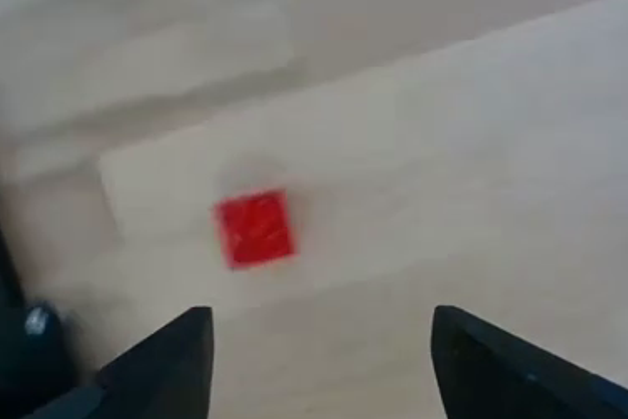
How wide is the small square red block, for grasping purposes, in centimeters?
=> 3.1 centimetres
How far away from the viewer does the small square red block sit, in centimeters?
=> 24.2 centimetres
